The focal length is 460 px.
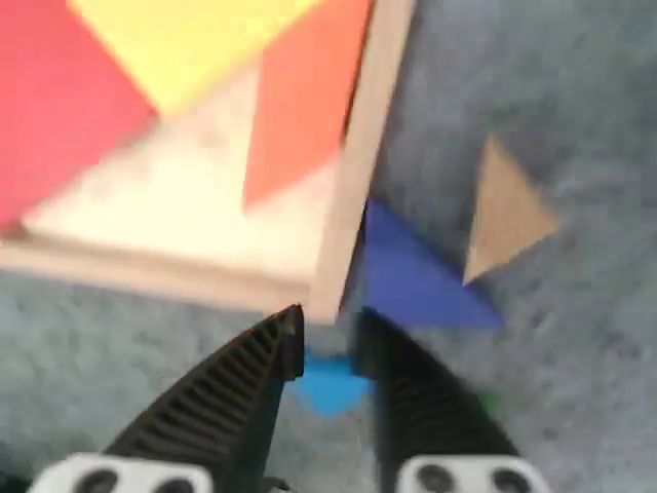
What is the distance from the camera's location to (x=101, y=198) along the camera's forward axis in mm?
152

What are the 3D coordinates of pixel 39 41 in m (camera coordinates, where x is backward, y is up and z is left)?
(-0.125, 0.053, 0.076)

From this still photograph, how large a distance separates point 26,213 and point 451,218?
0.135 meters

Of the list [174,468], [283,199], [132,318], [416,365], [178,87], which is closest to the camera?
[174,468]

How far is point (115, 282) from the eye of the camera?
6.23 inches

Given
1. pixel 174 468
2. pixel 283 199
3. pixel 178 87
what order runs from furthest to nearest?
1. pixel 283 199
2. pixel 178 87
3. pixel 174 468

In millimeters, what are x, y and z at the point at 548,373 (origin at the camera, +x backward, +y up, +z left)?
(-178, -50, -86)

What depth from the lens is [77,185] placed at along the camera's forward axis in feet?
0.491

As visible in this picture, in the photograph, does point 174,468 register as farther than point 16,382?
No

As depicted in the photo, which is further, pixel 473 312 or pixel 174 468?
pixel 473 312

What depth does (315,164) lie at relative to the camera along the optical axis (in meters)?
0.140

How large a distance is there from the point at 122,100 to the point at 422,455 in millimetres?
117

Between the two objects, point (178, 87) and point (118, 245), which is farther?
point (118, 245)

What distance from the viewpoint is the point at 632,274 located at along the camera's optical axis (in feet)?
0.520

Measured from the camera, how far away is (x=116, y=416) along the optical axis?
199mm

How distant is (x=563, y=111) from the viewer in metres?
0.137

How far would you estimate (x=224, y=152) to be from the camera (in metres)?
0.145

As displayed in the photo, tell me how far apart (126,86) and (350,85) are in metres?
0.062

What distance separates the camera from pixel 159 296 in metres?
0.171

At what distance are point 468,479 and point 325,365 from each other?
10.7 centimetres

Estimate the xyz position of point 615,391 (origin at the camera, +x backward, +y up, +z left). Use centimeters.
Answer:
(-18.1, -5.8, -11.3)

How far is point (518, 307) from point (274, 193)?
0.095m

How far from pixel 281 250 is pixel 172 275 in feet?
0.124
